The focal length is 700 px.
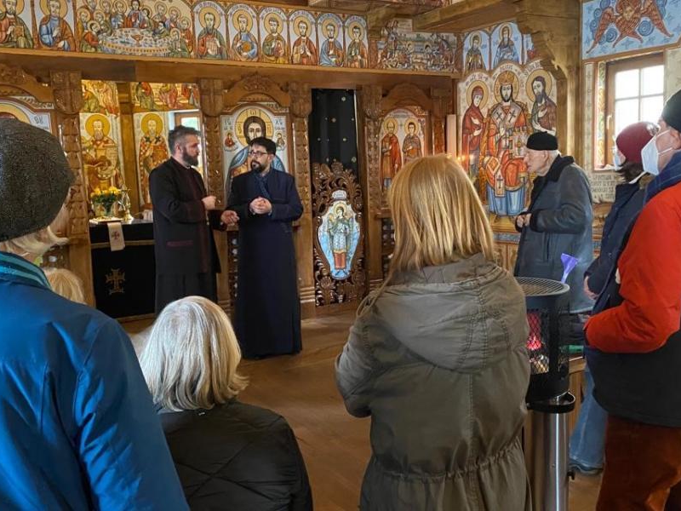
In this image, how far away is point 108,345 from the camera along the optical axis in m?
1.01

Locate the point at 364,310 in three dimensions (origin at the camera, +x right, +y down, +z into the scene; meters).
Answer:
(0.06, 0.13, 1.70)

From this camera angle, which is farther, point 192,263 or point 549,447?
point 192,263

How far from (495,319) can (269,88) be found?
5.61 m

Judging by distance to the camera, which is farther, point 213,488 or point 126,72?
point 126,72

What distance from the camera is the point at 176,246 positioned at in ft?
17.1

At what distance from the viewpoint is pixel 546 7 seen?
6.38 m

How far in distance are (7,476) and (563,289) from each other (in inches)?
70.4

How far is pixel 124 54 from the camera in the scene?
242 inches

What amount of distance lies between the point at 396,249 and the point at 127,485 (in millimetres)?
883

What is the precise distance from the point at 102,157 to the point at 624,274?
331 inches

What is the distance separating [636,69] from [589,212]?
2.91 metres

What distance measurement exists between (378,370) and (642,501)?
1.07m

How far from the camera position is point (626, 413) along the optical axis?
7.11 feet

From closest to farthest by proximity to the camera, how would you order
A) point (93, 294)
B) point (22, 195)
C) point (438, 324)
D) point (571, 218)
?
1. point (22, 195)
2. point (438, 324)
3. point (571, 218)
4. point (93, 294)

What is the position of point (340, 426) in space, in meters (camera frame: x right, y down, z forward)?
(0.00, 1.02, 4.14)

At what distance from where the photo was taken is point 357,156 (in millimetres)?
7523

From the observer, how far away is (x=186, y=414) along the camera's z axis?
5.69ft

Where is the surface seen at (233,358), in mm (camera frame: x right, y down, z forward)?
(-282, 273, 1839)

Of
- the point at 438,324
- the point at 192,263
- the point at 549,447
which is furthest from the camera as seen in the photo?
the point at 192,263

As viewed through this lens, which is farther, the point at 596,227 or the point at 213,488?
the point at 596,227

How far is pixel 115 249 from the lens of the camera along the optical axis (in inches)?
260

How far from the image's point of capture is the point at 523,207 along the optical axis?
286 inches
